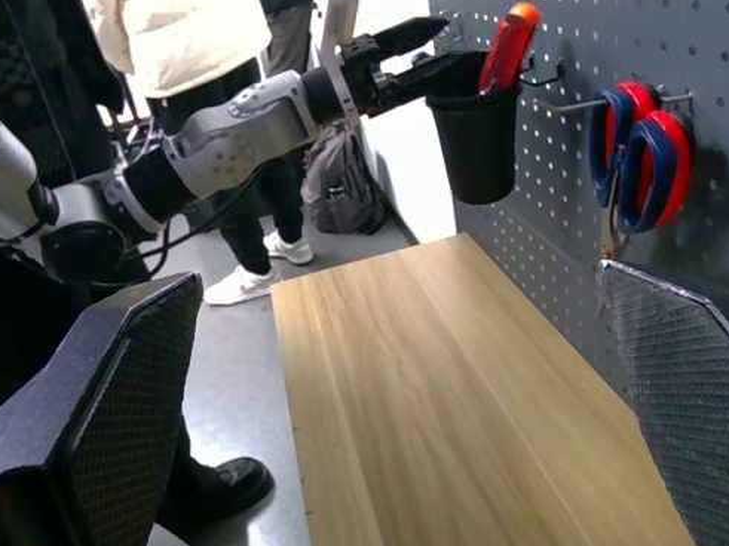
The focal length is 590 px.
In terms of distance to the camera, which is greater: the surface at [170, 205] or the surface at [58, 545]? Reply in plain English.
The surface at [170, 205] is further away.

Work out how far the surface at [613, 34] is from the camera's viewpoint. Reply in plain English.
Roughly 38.7 centimeters from the viewpoint.

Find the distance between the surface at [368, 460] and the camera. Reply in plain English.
About 50.5 centimeters.

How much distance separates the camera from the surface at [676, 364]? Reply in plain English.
I'd say 8.2 centimeters.

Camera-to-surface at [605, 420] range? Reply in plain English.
Maybe 49.9 centimeters.

